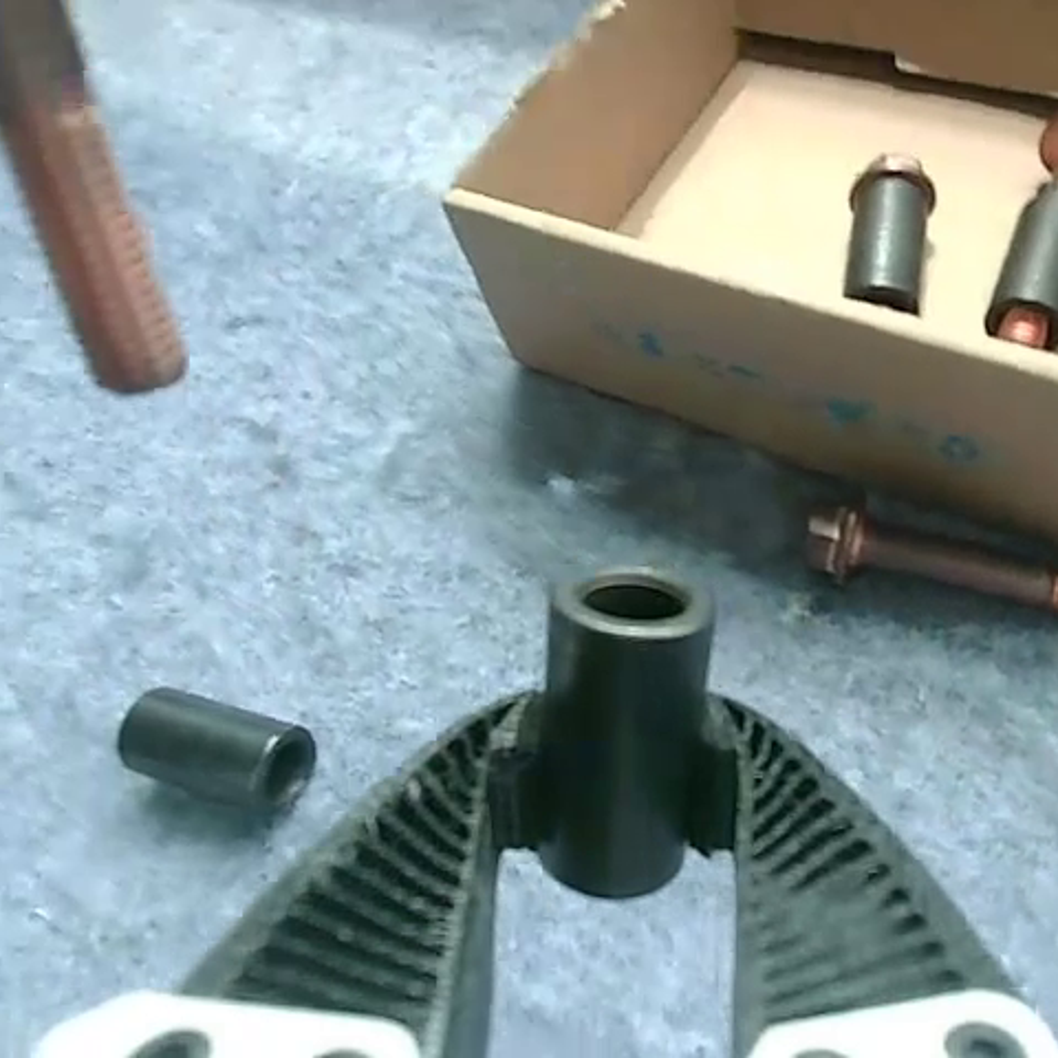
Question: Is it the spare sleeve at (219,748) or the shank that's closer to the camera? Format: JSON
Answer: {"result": "shank"}

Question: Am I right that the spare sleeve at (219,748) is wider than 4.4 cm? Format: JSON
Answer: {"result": false}

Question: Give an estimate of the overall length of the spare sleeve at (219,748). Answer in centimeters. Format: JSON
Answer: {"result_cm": 3.8}

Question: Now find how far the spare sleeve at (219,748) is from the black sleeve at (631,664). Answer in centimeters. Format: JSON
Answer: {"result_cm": 12.4}

